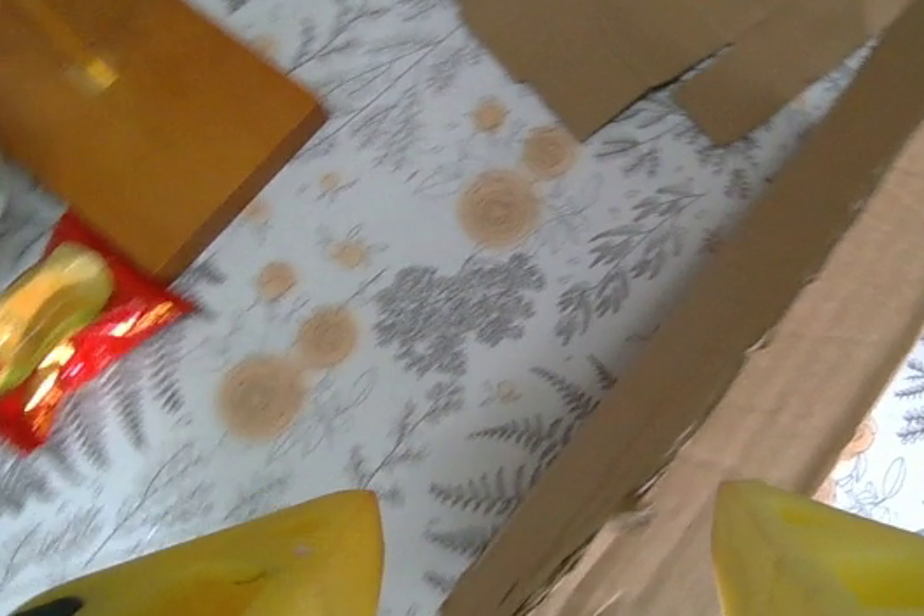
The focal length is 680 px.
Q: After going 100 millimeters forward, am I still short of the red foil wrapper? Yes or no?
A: yes
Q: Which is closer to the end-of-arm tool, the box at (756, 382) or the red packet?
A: The answer is the box.
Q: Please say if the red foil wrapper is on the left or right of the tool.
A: Looks like left.
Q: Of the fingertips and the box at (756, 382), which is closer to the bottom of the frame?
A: The fingertips are closer to the bottom edge than the box at (756, 382).
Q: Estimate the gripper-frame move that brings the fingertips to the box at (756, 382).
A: Move 53 millimeters right, 26 millimeters down and 70 millimeters forward.
